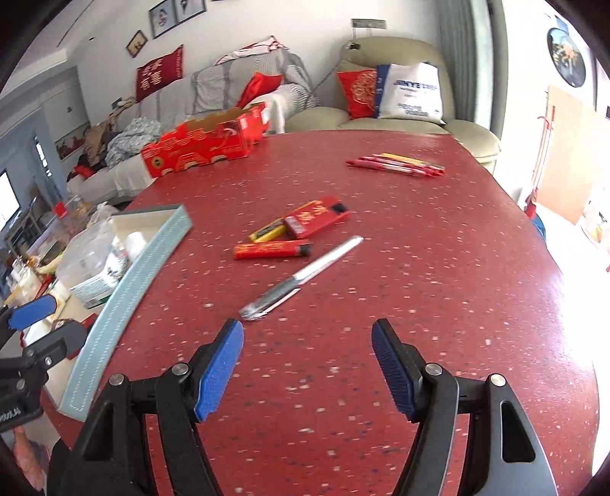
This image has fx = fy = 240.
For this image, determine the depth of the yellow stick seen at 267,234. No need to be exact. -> I'd estimate 24 cm.
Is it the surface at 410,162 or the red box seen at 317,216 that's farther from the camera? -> Looks like the surface at 410,162.
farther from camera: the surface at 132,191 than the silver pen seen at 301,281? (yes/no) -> yes
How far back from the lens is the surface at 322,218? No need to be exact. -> About 25 cm.
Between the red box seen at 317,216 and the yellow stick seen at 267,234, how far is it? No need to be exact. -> ~6 cm
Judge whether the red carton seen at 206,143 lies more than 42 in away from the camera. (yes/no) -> no
